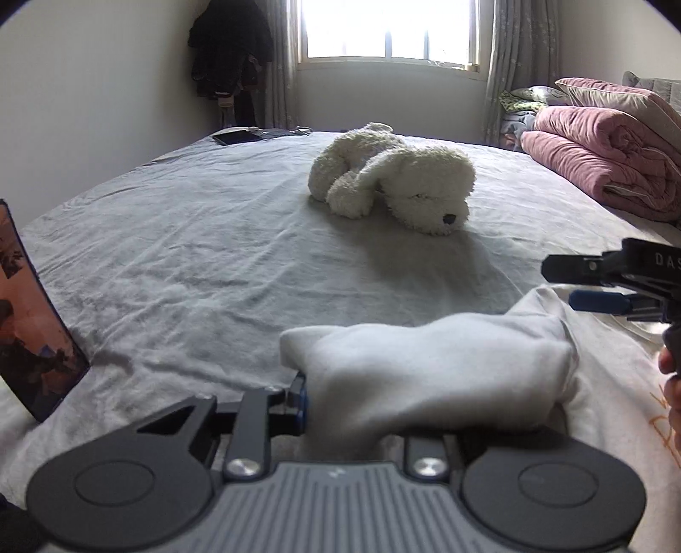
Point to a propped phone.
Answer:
(30,323)

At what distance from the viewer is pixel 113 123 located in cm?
117.1

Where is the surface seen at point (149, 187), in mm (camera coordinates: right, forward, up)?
(-436, 621, 263)

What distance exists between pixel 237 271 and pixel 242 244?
6.6cm

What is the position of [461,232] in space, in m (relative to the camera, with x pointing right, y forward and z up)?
(0.166, 0.389, 0.089)

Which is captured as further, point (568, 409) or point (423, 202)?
point (423, 202)

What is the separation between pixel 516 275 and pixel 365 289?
172 millimetres

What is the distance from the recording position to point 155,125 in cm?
148.5

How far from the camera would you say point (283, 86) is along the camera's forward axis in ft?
6.182

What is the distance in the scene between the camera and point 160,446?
0.061 m

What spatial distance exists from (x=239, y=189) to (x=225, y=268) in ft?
0.987

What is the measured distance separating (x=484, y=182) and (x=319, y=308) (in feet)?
1.896

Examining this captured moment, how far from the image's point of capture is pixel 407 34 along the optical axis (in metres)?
1.723

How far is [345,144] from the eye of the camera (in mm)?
469

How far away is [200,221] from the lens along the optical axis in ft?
1.357

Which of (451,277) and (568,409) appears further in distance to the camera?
(451,277)

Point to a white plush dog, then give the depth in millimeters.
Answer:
[396,183], 368 millimeters

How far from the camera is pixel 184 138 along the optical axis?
1774 mm

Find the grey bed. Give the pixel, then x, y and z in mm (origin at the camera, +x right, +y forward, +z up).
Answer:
(204, 264), at (-136, 311, 37)

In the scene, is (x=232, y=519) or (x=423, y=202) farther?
(x=423, y=202)
